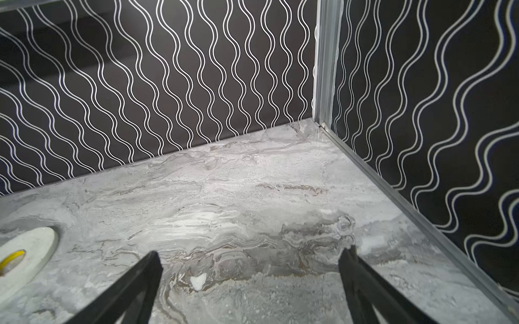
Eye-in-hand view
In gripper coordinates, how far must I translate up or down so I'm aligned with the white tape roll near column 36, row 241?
Down: 6.8in.
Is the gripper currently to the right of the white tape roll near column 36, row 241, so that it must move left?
Yes.
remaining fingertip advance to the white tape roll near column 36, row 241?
6.2in.
